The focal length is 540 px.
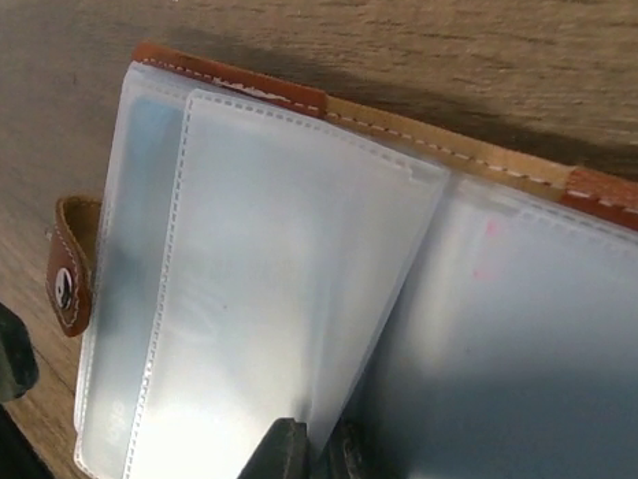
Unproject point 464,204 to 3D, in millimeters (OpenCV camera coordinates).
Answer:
(19, -4, 70)

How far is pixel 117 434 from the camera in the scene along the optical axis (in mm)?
118

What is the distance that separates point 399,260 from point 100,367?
0.264 feet

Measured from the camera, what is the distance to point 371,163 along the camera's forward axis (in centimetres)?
7.6

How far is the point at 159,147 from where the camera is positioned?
10.1cm

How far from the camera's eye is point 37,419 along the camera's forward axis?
0.207 metres

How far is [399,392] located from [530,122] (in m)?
0.042

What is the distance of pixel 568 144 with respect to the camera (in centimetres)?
7.2

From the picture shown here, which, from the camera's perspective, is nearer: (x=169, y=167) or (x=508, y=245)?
(x=508, y=245)

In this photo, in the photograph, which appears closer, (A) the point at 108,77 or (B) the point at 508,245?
(B) the point at 508,245

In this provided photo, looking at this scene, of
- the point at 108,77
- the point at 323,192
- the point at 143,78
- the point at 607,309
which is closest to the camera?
the point at 607,309

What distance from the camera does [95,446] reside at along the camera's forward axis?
0.124 meters

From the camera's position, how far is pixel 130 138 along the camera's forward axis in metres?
0.105

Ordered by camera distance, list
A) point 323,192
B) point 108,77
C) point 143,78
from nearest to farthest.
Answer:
point 323,192
point 143,78
point 108,77

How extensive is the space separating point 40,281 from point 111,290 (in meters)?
0.101

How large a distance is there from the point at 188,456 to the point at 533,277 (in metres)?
0.077

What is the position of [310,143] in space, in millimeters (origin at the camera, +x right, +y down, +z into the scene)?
(-1, -15, 82)

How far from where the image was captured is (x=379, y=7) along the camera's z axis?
0.299 ft

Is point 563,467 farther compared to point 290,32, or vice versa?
point 290,32

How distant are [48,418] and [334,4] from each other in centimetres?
18.4

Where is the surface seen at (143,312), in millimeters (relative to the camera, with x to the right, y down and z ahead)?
(-36, 15, 109)

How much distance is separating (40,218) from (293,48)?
136 mm

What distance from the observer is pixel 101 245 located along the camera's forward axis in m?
0.116
